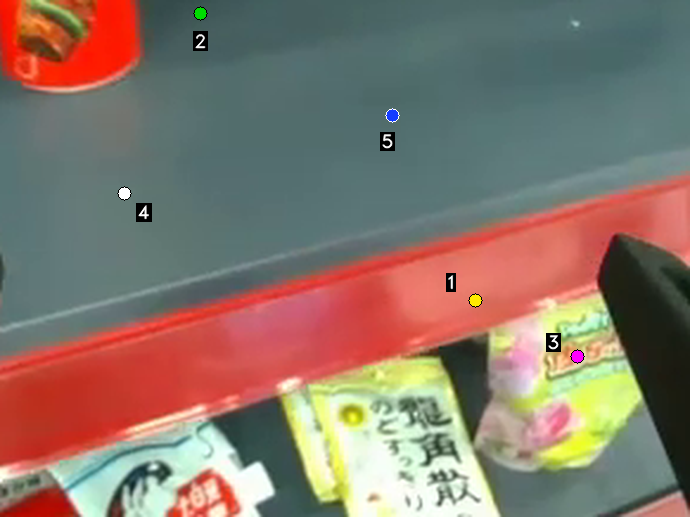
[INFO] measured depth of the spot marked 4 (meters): 0.292
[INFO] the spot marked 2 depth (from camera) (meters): 0.399
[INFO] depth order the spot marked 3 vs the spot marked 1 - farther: spot marked 3
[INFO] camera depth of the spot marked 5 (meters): 0.339
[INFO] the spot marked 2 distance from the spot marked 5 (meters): 0.129
